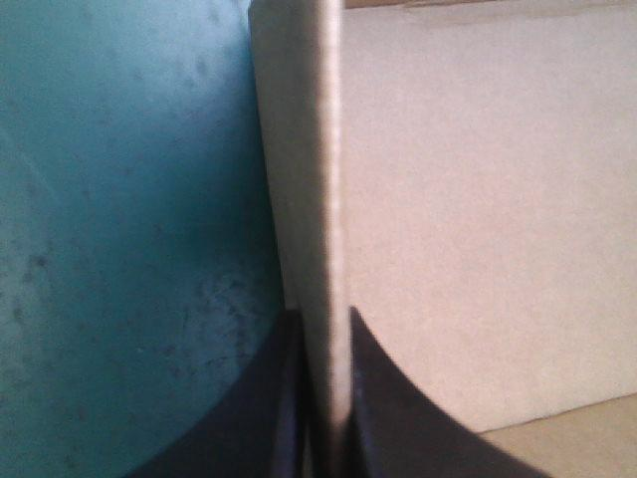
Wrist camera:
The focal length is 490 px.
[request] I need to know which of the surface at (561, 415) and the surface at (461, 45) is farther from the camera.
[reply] the surface at (561, 415)
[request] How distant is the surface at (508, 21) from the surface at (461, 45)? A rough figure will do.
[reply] 20 millimeters
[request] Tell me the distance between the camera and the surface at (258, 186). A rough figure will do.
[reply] 182 millimeters
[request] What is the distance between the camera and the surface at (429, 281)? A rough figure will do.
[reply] 191 millimeters
